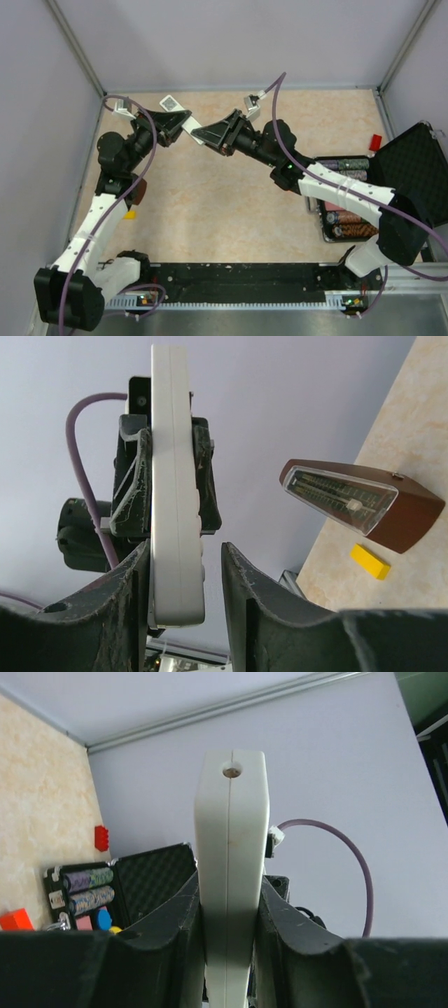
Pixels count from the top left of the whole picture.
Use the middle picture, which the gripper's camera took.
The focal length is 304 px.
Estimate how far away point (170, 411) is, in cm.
14.9
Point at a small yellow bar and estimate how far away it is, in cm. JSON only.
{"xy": [370, 561], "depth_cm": 47.2}
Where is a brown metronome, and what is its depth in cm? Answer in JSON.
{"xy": [355, 501], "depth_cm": 40.7}
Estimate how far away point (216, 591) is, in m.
0.748
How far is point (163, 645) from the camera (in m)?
0.781
